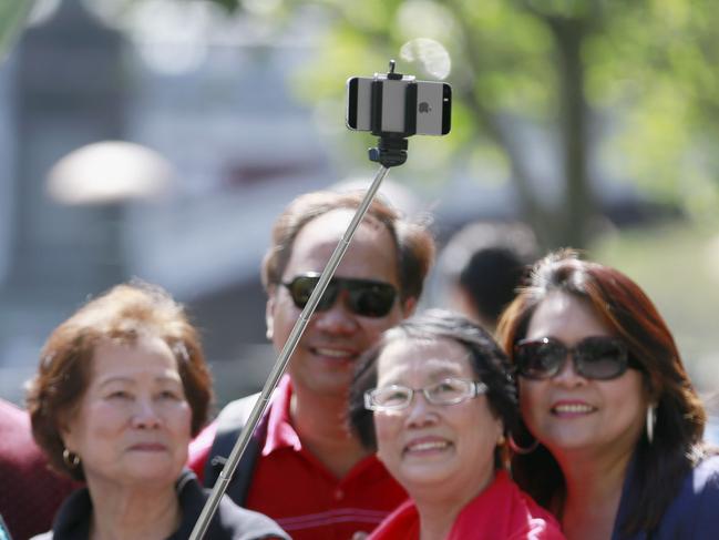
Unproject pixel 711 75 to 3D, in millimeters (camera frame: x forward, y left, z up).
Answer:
(29797, -3262, 1795)

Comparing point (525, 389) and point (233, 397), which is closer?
point (525, 389)

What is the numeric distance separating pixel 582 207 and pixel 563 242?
0.41 metres

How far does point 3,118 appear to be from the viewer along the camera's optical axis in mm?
53906

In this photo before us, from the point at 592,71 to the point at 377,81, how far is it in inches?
960

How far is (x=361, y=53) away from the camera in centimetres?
3098

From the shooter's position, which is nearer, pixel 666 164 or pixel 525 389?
pixel 525 389

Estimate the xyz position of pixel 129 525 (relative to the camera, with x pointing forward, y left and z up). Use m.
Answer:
(7.97, 0.57, -0.63)

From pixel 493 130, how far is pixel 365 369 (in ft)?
71.7

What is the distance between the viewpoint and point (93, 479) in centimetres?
816

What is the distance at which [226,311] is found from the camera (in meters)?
50.0

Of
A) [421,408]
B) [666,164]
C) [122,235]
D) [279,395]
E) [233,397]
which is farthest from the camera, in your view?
[122,235]

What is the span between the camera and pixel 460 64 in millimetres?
30734

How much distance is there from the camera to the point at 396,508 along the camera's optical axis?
8672 millimetres

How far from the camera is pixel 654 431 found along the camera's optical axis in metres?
7.89

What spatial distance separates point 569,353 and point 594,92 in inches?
934

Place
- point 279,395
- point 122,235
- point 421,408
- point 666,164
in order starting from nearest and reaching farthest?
point 421,408 < point 279,395 < point 666,164 < point 122,235

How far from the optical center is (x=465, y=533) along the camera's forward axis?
7.47 meters

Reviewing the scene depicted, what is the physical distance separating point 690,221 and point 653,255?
2818 millimetres

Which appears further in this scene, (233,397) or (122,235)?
(122,235)

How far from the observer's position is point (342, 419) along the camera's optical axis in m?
8.73

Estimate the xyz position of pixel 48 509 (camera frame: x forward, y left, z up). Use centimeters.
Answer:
(898, 87, -67)

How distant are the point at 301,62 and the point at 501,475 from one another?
39.2 meters
